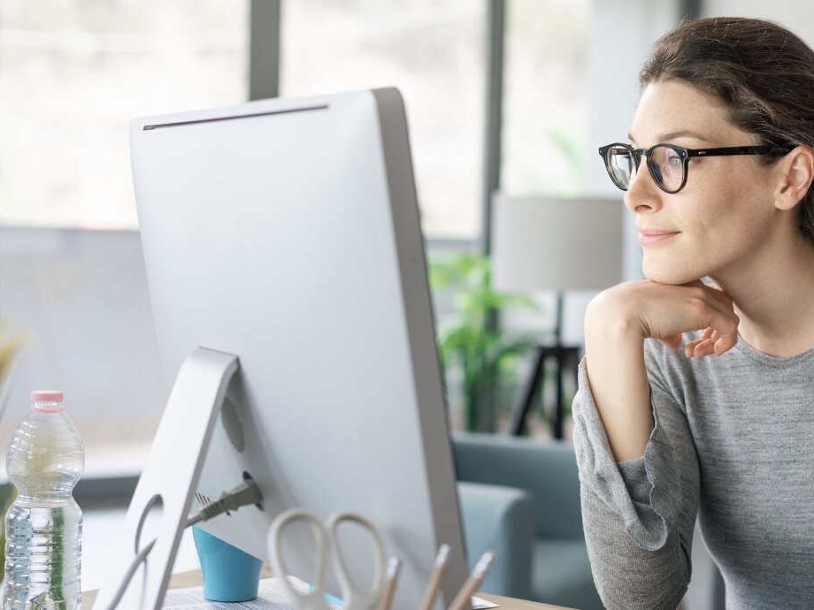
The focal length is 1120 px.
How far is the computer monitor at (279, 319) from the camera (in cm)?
79.9
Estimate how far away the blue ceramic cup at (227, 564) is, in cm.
120.9
